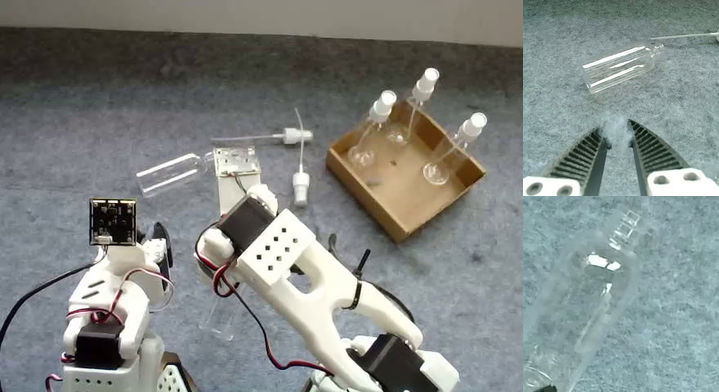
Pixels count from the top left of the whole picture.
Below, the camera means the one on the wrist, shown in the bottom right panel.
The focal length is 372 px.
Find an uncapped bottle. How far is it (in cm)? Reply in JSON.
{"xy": [577, 313], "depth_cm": 21.7}
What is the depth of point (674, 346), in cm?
22.0
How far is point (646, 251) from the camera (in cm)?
20.1
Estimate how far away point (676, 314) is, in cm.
21.3
